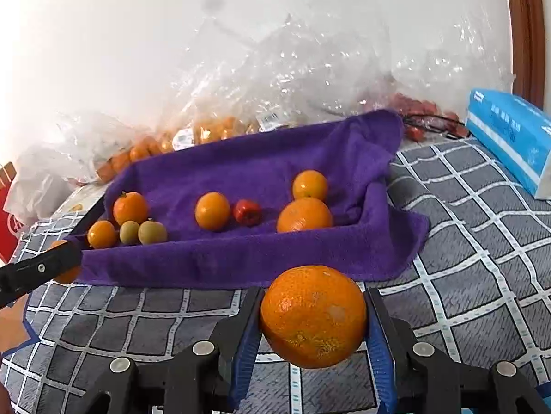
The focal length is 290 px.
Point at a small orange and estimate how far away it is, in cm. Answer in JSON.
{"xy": [211, 209], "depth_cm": 23.4}
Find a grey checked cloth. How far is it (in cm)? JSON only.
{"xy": [547, 290], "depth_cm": 13.4}
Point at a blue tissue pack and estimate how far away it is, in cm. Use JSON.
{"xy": [550, 161], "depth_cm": 17.4}
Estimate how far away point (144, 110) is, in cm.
48.9
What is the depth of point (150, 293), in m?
0.200
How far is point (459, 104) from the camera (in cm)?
37.4
